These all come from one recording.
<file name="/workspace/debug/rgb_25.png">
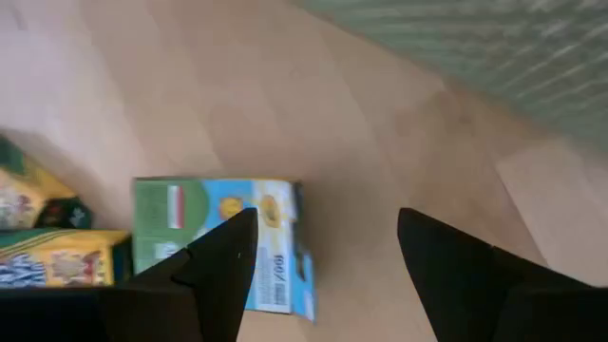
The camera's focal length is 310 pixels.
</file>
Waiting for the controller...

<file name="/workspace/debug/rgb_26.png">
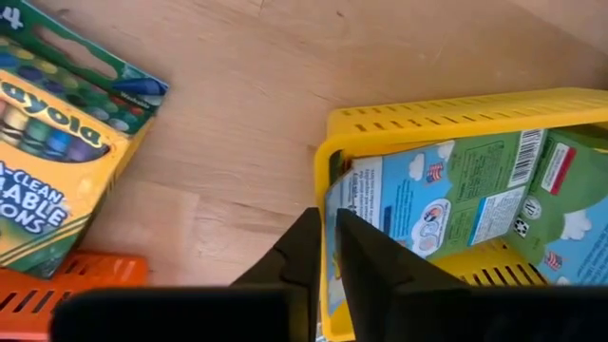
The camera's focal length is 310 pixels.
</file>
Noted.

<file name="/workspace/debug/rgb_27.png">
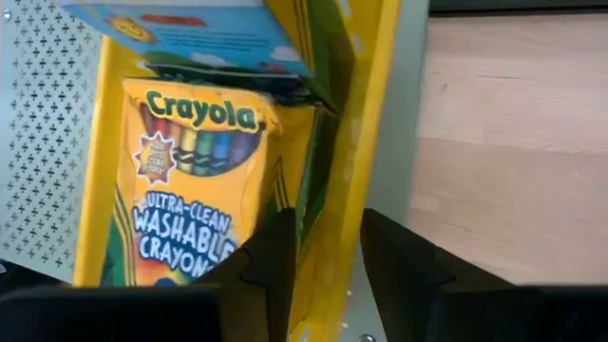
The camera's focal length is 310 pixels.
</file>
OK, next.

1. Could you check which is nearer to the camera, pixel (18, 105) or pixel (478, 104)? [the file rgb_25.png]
pixel (478, 104)
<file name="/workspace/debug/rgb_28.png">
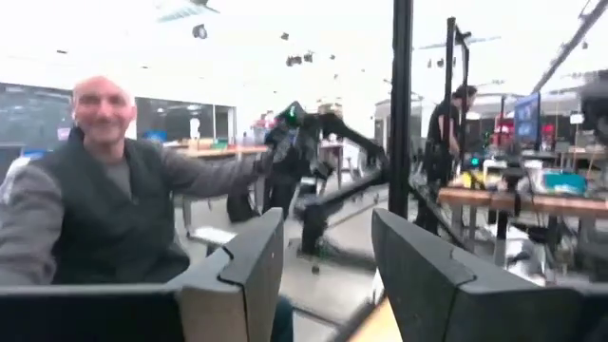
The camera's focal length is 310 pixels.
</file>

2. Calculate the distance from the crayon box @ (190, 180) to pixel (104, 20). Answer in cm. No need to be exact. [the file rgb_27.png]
6
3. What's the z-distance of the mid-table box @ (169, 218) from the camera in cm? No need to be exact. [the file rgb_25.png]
17
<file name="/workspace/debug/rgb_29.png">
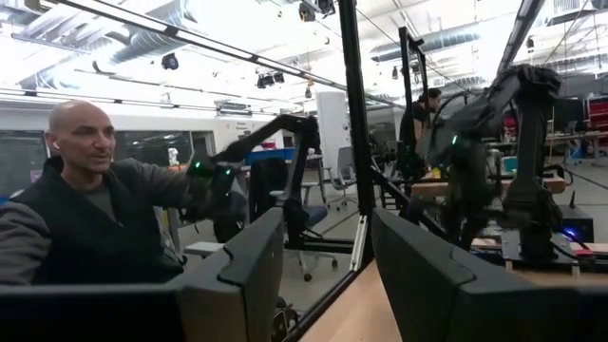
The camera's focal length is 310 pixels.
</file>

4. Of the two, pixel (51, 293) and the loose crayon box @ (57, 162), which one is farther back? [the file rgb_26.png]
pixel (51, 293)
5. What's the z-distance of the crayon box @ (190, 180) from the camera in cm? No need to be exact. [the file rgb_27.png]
11
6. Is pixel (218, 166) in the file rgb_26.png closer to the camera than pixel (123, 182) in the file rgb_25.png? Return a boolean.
true
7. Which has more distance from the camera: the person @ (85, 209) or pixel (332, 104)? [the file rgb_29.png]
pixel (332, 104)
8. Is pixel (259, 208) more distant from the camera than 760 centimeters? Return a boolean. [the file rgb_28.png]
false
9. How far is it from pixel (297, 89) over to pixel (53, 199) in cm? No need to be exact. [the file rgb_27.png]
22
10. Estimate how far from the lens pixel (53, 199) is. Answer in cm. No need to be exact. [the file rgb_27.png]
23
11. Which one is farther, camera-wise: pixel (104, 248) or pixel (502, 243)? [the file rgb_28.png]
pixel (502, 243)
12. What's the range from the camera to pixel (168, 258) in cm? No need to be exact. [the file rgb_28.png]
82
